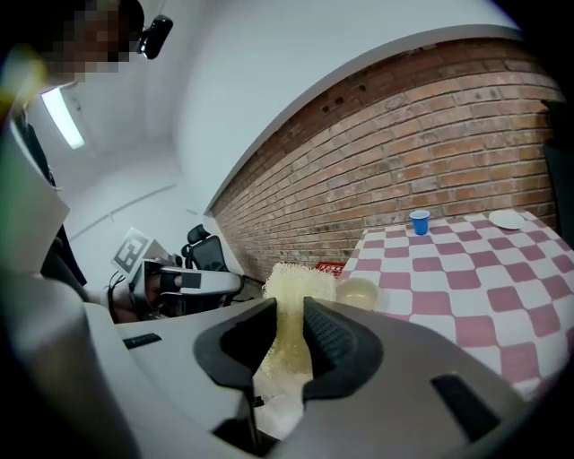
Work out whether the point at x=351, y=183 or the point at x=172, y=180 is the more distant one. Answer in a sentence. The point at x=172, y=180 is farther.
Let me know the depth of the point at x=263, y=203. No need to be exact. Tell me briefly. 1.17 m or so.
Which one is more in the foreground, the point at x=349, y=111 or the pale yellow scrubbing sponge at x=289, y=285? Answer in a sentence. It's the pale yellow scrubbing sponge at x=289, y=285.
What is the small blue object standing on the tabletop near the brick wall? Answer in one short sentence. It is a cup.
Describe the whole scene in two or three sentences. A gripper with black jaws holds a pale yellow, sponge-like object in a room with a brick wall. To the right, a table with a checkered cloth has a blue cup and a white plate on it. On the left are part of a person, a second device with a black-and-white square marker, and a black office chair further back.
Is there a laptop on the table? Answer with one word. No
